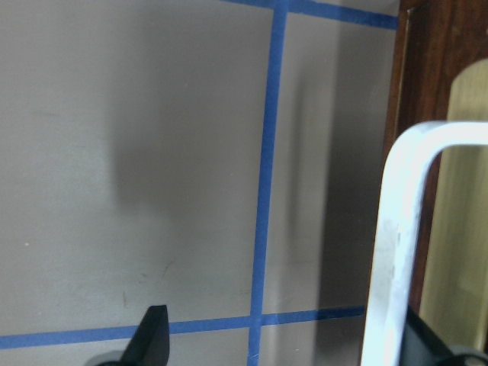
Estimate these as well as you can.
### How far do I shift left or right to line up with the pale handle at 396,229? A rough figure will do. Tell me briefly.
From here, 0.04 m right.

